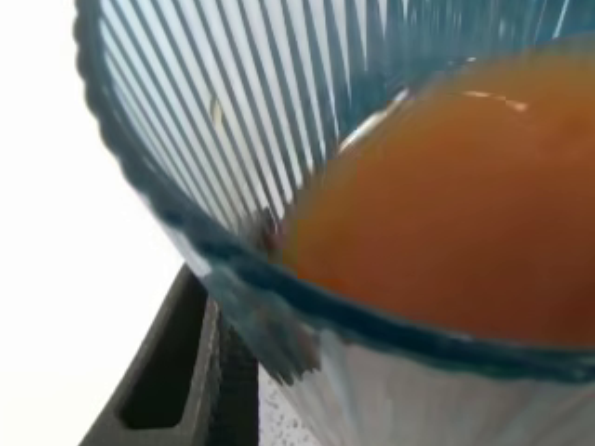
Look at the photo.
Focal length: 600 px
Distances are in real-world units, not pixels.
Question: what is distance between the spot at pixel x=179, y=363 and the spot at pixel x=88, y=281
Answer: 31.3 cm

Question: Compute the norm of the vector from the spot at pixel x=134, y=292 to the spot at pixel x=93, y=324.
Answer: 3.1 cm

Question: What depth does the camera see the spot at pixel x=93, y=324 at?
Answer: 39.9 cm

